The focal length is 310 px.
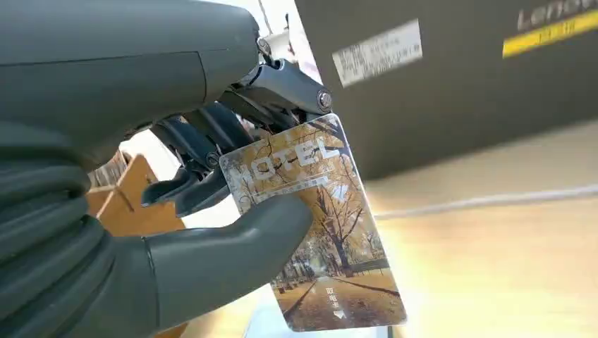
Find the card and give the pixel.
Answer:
[317, 233]

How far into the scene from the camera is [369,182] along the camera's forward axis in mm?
359
